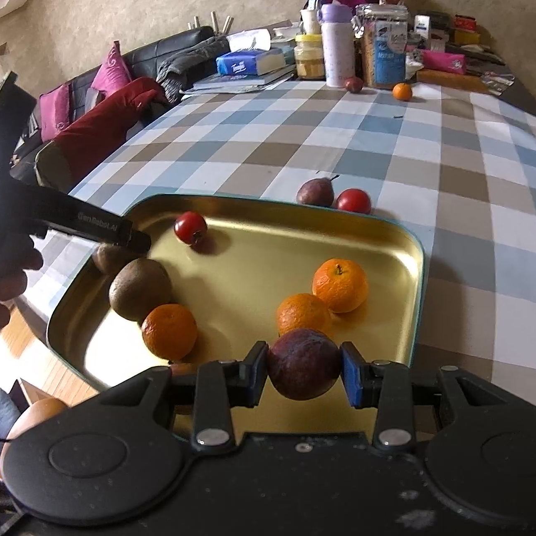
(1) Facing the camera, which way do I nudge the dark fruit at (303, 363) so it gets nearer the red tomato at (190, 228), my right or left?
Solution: Right.
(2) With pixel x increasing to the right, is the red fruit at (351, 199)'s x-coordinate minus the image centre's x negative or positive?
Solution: Positive.
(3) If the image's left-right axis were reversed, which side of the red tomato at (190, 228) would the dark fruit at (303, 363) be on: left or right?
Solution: Left.
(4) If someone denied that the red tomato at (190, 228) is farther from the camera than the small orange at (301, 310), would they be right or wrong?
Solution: Wrong.
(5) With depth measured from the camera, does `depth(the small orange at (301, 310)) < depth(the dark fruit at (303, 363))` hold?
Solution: No.
